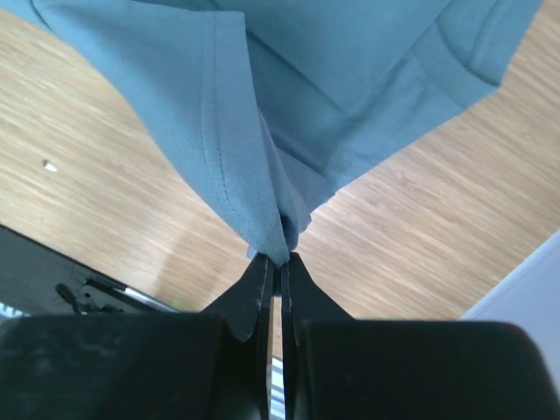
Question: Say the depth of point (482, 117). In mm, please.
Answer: Roughly 293 millimetres

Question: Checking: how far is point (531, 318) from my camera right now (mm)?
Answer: Roughly 360 millimetres

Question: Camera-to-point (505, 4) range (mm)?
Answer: Roughly 254 millimetres

